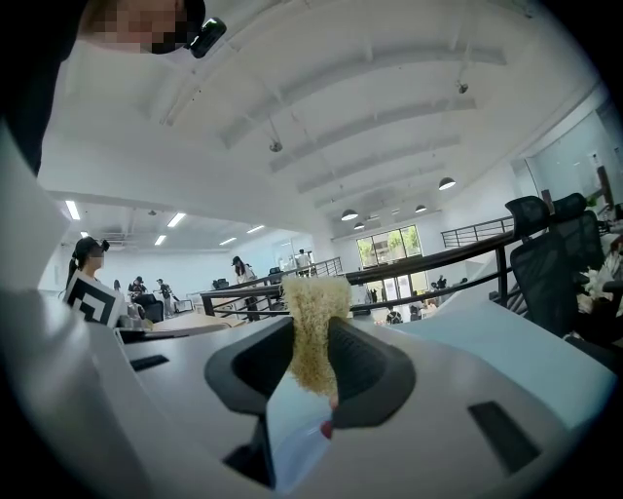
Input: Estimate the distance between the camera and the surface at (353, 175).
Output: 451 cm.
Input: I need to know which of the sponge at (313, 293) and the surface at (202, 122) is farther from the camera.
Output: The surface at (202, 122).
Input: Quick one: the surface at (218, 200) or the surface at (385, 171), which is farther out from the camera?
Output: The surface at (385, 171).
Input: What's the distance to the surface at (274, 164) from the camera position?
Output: 356 cm.
